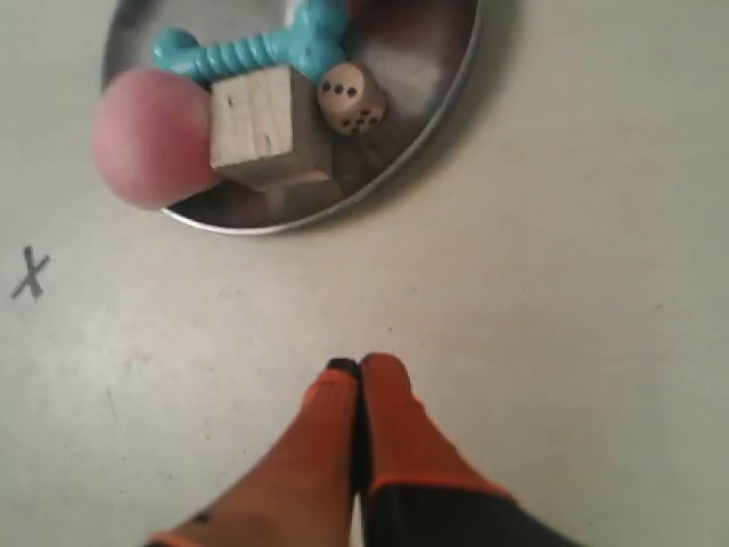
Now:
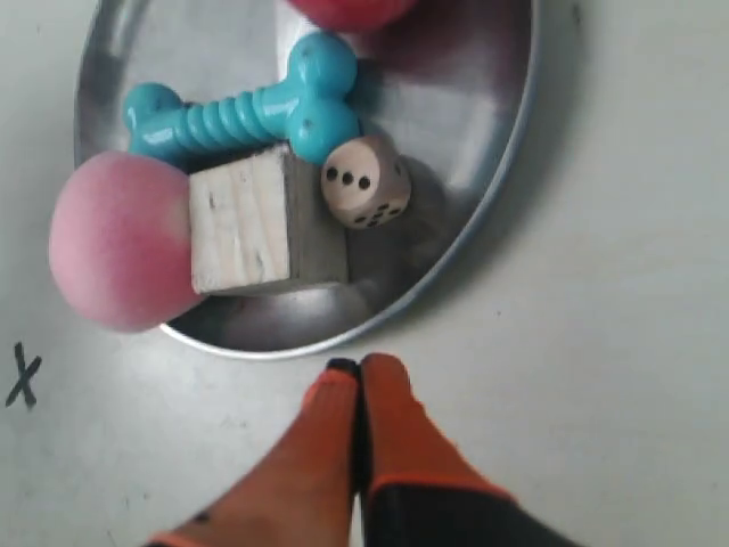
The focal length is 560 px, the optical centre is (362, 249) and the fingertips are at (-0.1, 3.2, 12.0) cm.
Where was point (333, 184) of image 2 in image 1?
[327, 93]
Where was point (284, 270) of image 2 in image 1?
[288, 147]
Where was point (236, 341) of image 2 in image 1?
[235, 223]
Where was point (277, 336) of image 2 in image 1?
[269, 218]
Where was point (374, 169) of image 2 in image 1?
[359, 81]
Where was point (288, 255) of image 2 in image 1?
[292, 137]
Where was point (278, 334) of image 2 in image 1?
[270, 217]
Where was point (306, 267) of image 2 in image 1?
[304, 150]
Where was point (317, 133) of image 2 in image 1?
[315, 59]
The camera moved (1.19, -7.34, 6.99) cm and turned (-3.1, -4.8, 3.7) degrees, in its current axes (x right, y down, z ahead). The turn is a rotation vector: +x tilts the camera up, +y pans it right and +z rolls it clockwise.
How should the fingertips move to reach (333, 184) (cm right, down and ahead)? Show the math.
Match in image 1: (327, 93)
Lens distortion: small
Corrected for the turn = (327, 93) rotated by (3.1, 4.8, -3.7) degrees = (363, 61)
Shift in y = 61 - 184 = -123 px
Pixels from centre = 61 - 249 = -188 px
Depth = (focal length * move down - pixels from centre * move ahead) / shift = (560 * (-7.34) - (-188) * 6.99) / (-123) = (-4110.4 - (-1314.12)) / (-123) = -2796.28 / (-123) = 22.7 cm
Right of the camera = (x - centre x) * depth / focal length = (333 - 362) * 22.7 / 560 = -1.2 cm
Down from the camera = (y - centre y) * depth / focal length = (184 - 249) * 22.7 / 560 = -2.6 cm
From the fingertips = (right, down, depth) - fingertips = (-1.2, -2.6, 22.7) - (-0.1, 3.2, 12.0) = (-1.1, -5.8, 10.7) cm
Is that point where the fingertips would close? no
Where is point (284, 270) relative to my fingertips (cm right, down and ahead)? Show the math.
Match in image 1: (288, 147)
Lens distortion: small
Corrected for the turn = (288, 147) rotated by (3.1, 4.8, -3.7) degrees = (327, 120)
Shift in y = 120 - 270 = -150 px
Pixels from centre = 120 - 249 = -129 px
Depth = (focal length * move down - pixels from centre * move ahead) / shift = (560 * (-7.34) - (-129) * 6.99) / (-150) = (-4110.4 - (-901.71)) / (-150) = -3208.69 / (-150) = 21.4 cm
Right of the camera = (x - centre x) * depth / focal length = (284 - 362) * 21.4 / 560 = -3.0 cm
Down from the camera = (y - centre y) * depth / focal length = (270 - 249) * 21.4 / 560 = 0.8 cm
From the fingertips = (right, down, depth) - fingertips = (-3.0, 0.8, 21.4) - (-0.1, 3.2, 12.0) = (-2.9, -2.4, 9.4) cm
Is that point where the fingertips would close? no
